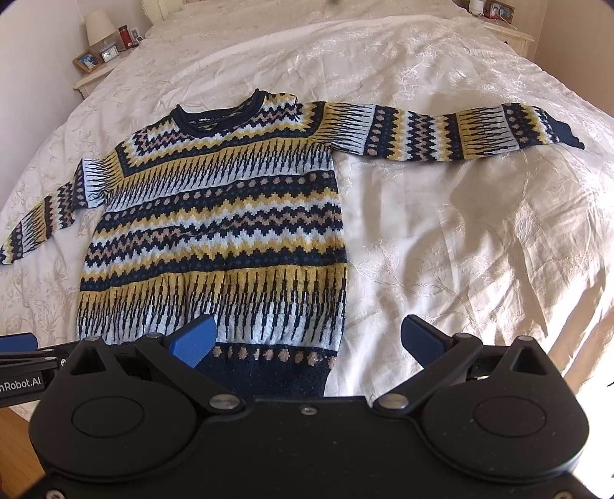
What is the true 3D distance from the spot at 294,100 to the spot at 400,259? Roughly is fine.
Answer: 13 in.
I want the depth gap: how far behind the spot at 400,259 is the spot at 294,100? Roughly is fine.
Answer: 6 in.
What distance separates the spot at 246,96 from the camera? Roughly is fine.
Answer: 19 in.
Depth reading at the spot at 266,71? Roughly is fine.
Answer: 22 in.
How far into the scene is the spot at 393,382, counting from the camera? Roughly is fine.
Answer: 10 in.
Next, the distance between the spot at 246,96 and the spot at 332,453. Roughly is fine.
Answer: 23 in.
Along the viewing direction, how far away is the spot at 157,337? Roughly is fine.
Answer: 3 in.
